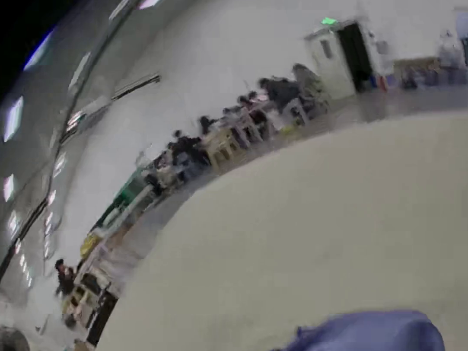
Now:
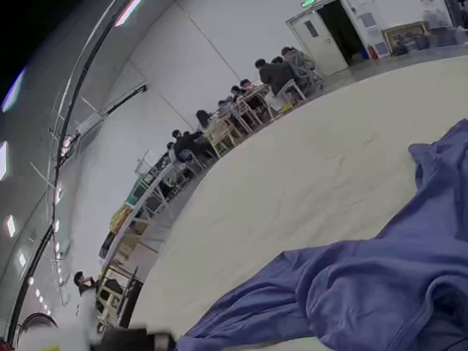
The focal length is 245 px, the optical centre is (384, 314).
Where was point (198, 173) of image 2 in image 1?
[191, 182]
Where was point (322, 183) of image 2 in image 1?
[259, 318]
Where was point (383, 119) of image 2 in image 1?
[351, 216]
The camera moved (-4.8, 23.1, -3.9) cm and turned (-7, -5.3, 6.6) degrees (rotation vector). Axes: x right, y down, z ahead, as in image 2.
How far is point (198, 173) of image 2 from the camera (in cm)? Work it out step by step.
Same point in image 1: (191, 182)
Lens distortion: too large to triangulate
Depth by eye ≈ 421.3 cm
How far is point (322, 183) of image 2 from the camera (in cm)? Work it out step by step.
Same point in image 1: (259, 318)
Lens distortion: too large to triangulate
Depth by eye ≈ 41.6 cm
